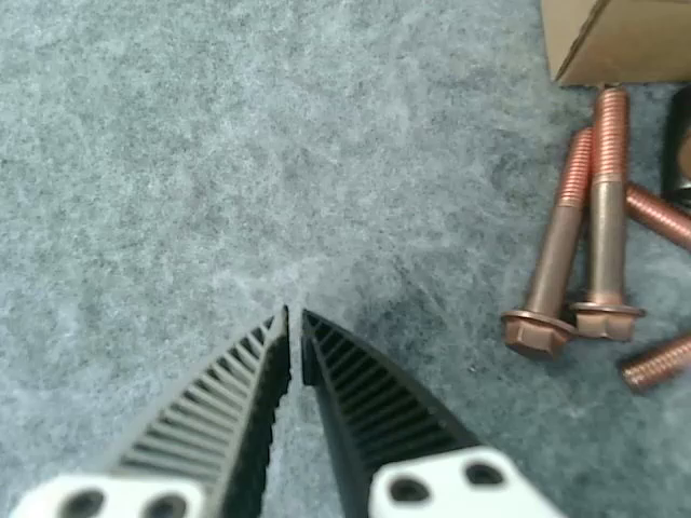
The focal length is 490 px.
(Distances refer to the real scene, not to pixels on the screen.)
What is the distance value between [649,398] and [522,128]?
81 mm

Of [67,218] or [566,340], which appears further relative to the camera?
[67,218]

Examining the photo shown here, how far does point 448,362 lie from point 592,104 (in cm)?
8.6

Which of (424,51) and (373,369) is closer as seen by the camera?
(373,369)

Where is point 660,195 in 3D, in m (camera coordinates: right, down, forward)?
(0.089, -0.019, 0.138)

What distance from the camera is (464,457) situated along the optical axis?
7.6 centimetres

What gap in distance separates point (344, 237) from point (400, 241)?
16 mm

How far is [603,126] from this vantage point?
134mm

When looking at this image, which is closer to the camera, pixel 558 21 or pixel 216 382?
pixel 216 382

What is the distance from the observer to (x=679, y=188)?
0.133 meters

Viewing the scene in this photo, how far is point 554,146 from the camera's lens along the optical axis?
0.465 feet

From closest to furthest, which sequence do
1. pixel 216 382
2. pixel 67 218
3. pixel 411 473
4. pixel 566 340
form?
pixel 411 473 → pixel 216 382 → pixel 566 340 → pixel 67 218

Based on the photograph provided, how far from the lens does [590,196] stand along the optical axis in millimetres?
135

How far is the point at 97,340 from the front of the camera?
0.147m

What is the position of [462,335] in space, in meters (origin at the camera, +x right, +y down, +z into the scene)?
(0.033, 0.020, 0.135)

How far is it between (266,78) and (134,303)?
0.081 m

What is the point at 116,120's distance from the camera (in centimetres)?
15.8

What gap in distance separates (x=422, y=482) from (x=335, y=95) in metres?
0.116

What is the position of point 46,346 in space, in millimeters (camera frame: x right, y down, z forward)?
(-90, 25, 148)

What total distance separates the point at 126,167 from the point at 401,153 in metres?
0.086

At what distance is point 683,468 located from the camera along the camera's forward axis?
0.407 feet

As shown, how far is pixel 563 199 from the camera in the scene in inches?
5.27

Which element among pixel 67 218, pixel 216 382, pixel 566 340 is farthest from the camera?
pixel 67 218
